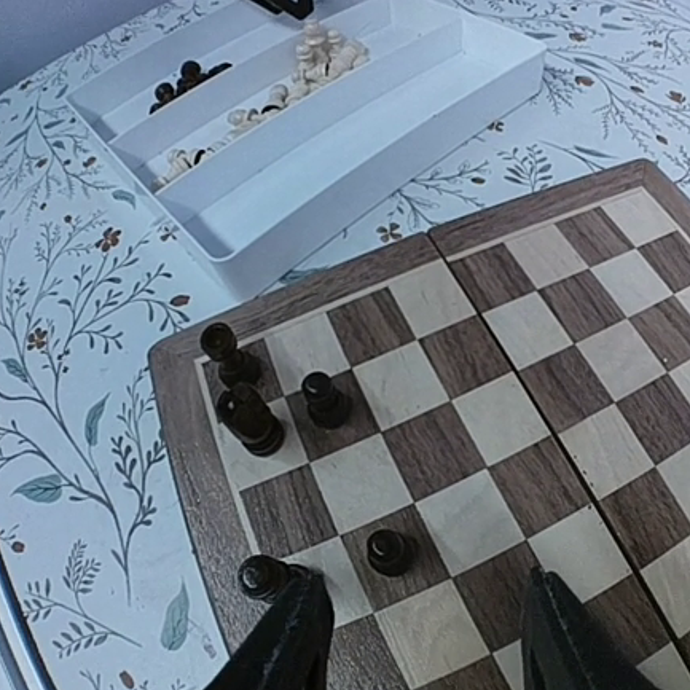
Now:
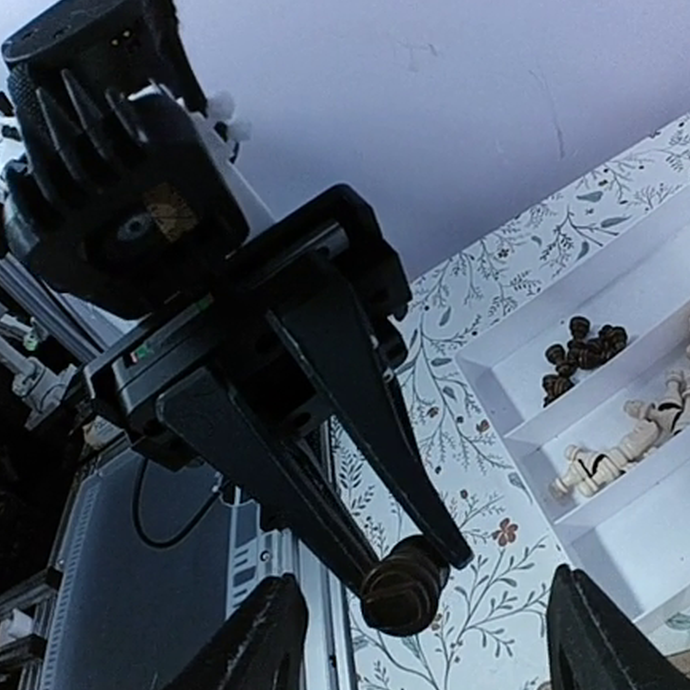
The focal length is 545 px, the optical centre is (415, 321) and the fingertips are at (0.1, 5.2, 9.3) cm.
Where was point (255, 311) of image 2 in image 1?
out of view
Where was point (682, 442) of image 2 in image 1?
[278, 124]
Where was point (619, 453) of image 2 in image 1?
[220, 144]
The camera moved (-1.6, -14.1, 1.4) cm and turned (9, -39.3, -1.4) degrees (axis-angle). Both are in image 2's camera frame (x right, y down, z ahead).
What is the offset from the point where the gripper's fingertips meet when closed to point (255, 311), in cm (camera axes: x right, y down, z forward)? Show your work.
In image 1: out of view, so can't triangulate
Depth ≈ 13.9 cm
Right of the camera = (x - centre x) · depth / focal length = (255 - 415) · 13.9 / 545 = -4.1 cm
Down from the camera = (y - centre y) · depth / focal length = (311 - 321) · 13.9 / 545 = -0.3 cm
From the fingertips = (right, down, depth) - fingertips = (-4.1, -0.3, 13.9) - (0.1, 5.2, 9.3) = (-4.2, -5.5, 4.6) cm
Between the fingers? no
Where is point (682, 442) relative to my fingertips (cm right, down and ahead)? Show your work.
In image 1: (278, 124)
Lens distortion: too large to triangulate
Depth ≈ 29.1 cm
Right of the camera ≈ 15.9 cm
Down from the camera ≈ 7.1 cm
From the fingertips = (right, down, depth) - fingertips = (15.9, 7.1, 29.1) - (0.1, 5.2, 9.3) = (15.8, 1.9, 19.8) cm
Between the fingers? no
